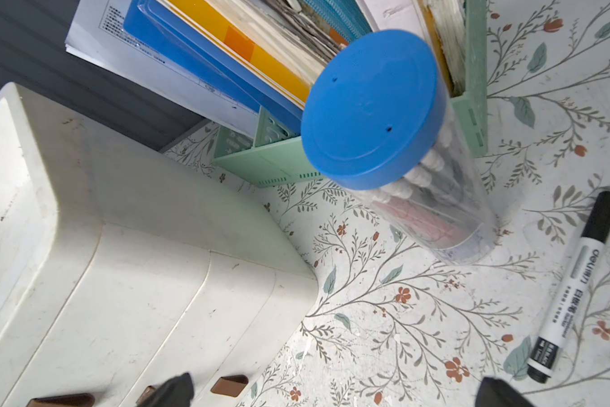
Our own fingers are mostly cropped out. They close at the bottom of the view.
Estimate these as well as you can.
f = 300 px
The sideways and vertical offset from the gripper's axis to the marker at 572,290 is 17.2 cm to the right and 5.4 cm down.
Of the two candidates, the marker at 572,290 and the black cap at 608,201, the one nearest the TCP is the marker.
